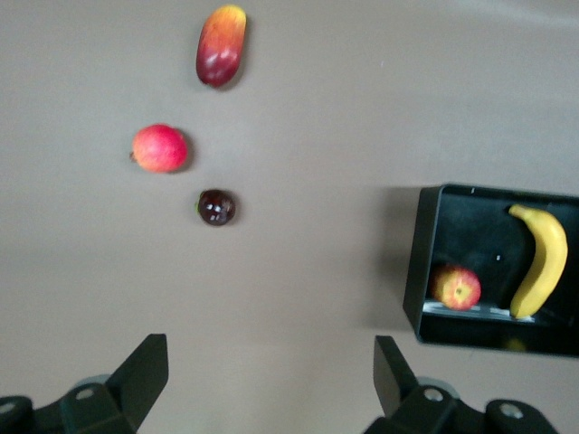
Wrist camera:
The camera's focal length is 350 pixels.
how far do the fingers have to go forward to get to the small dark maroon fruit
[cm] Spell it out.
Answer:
thirty-nine centimetres
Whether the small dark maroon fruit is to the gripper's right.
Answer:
no
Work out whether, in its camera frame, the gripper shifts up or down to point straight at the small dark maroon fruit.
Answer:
up
